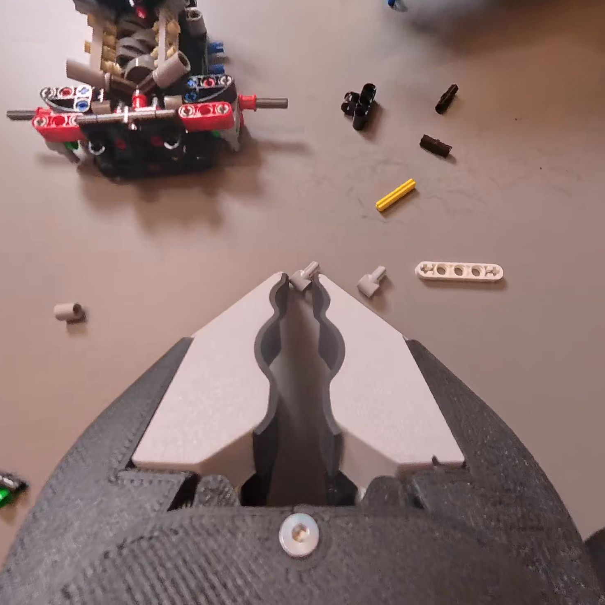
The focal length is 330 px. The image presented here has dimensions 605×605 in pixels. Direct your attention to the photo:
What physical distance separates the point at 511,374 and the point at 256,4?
247 mm

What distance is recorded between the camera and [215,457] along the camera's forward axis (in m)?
0.064

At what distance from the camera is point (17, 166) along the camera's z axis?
0.171 m

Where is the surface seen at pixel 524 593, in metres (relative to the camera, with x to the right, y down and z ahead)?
(0.030, 0.039, 0.044)

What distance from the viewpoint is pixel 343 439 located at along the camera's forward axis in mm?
69

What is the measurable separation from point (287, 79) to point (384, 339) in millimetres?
165

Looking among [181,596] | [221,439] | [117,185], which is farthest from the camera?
[117,185]

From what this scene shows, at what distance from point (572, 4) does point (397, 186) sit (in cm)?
16.6

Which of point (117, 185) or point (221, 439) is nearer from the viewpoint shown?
point (221, 439)

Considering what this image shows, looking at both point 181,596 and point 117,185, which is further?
point 117,185

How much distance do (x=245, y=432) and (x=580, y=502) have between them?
0.491 feet

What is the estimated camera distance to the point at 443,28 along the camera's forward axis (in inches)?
7.74

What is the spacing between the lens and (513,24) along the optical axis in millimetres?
198

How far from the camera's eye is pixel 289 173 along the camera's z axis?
17.2 cm

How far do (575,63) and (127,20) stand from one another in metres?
0.237

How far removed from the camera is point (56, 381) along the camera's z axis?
14.3 centimetres

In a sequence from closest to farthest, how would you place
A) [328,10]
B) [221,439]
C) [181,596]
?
[181,596] → [221,439] → [328,10]

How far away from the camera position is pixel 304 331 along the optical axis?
15.0cm

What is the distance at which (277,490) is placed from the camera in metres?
0.133

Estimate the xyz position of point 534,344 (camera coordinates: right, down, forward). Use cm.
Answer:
(10.5, 1.9, 14.9)

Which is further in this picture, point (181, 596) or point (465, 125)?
point (465, 125)

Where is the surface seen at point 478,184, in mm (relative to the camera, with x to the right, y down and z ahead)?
(89, -60, 170)

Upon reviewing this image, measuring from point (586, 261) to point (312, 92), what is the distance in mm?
164
